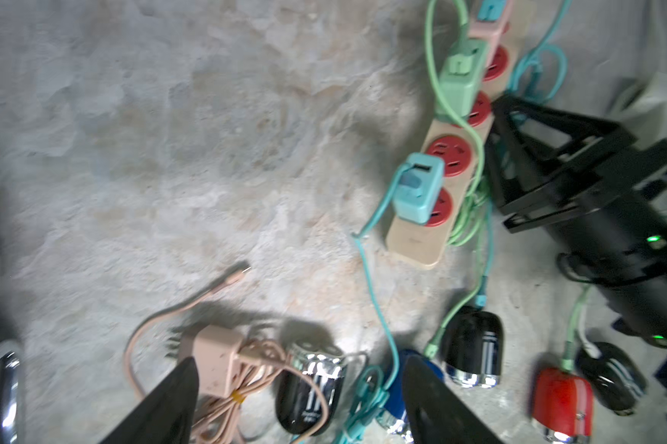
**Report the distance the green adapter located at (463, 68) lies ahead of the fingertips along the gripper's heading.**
170 millimetres.

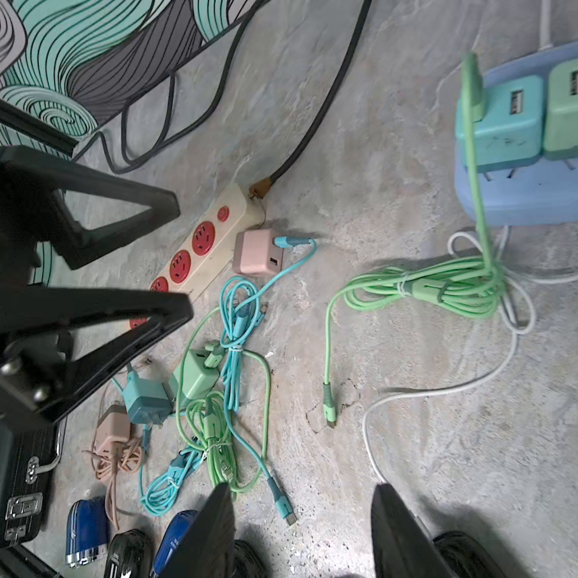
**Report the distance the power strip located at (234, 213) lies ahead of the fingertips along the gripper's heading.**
305 millimetres.

